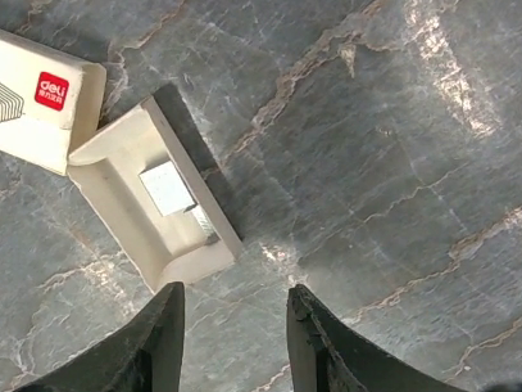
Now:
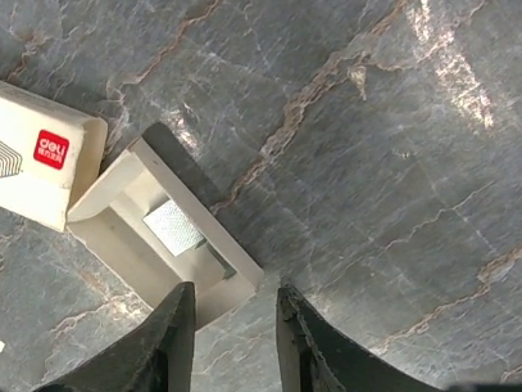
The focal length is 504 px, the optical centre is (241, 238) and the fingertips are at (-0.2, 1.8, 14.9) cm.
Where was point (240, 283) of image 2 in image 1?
[224, 250]
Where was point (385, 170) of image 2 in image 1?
[368, 146]
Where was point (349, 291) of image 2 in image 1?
[328, 261]
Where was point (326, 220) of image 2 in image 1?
[310, 191]
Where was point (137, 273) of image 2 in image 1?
[124, 226]
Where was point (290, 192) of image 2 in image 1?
[277, 162]
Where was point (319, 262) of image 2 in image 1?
[301, 232]
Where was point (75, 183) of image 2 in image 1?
[75, 125]
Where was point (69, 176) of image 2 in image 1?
[69, 117]
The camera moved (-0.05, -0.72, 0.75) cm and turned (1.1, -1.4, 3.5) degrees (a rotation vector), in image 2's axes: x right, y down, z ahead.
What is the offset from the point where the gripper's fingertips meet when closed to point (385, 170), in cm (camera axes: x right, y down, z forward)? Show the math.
Same point in image 1: (368, 146)
Lens distortion: small
With the camera's turn undone = (368, 146) rotated by (-1.1, 1.4, -3.5) degrees = (375, 147)
Disparity in y = 147 - 170 = -23 px
Pixels from centre = 147 - 238 = -91 px
Depth = (focal length * move down - pixels from centre * move ahead) / disparity = (504 * (-0.72) - (-91) * 0.75) / (-23) = (-362.88 - (-68.25)) / (-23) = -294.63 / (-23) = 12.8 cm
Right of the camera = (x - centre x) * depth / focal length = (385 - 241) * 12.8 / 504 = 3.7 cm
Down from the camera = (y - centre y) * depth / focal length = (170 - 238) * 12.8 / 504 = -1.7 cm
Offset = (right, down, depth) - fingertips = (3.7, -1.7, 12.8) - (-0.2, 1.8, 14.9) = (3.9, -3.5, -2.1) cm
Between the fingers? no
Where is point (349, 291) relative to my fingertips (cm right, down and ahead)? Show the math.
Same point in image 1: (328, 261)
Lens distortion: small
With the camera's turn undone = (328, 261) rotated by (-1.1, 1.4, -3.5) degrees = (342, 265)
Disparity in y = 265 - 291 = -26 px
Pixels from centre = 265 - 238 = 27 px
Depth = (focal length * move down - pixels from centre * move ahead) / disparity = (504 * (-0.72) - 27 * 0.75) / (-26) = (-362.88 - 20.25) / (-26) = -383.13 / (-26) = 14.7 cm
Right of the camera = (x - centre x) * depth / focal length = (349 - 241) * 14.7 / 504 = 3.1 cm
Down from the camera = (y - centre y) * depth / focal length = (291 - 238) * 14.7 / 504 = 1.5 cm
Offset = (right, down, depth) - fingertips = (3.1, 1.5, 14.7) - (-0.2, 1.8, 14.9) = (3.3, -0.3, -0.2) cm
Between the fingers? maybe
